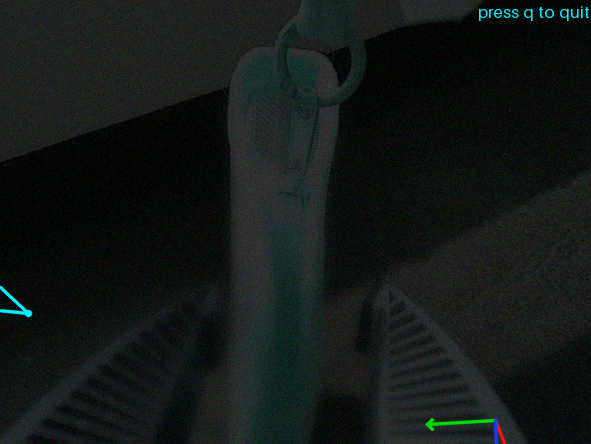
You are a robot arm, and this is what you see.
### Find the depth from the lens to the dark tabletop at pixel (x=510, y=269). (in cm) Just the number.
39.6

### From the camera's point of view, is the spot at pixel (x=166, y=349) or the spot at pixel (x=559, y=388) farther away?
spot at pixel (x=559, y=388)

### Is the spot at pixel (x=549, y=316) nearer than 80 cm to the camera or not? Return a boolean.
true

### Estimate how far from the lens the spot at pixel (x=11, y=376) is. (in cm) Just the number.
33.2

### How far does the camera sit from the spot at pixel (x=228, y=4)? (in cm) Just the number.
45.2

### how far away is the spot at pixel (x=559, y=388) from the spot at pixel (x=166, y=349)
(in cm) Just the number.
30.4

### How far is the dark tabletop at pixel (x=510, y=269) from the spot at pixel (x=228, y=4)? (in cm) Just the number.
30.6

